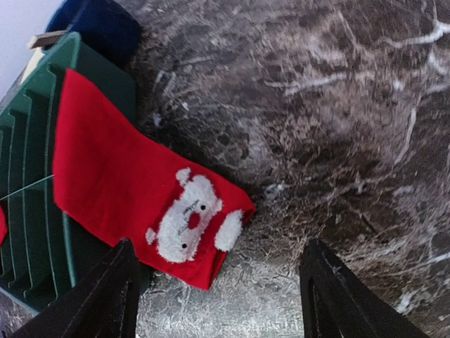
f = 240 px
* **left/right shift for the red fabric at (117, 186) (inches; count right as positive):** -2.6
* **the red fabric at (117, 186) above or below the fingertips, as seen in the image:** above
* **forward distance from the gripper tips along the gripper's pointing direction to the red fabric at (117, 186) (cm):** 6.3
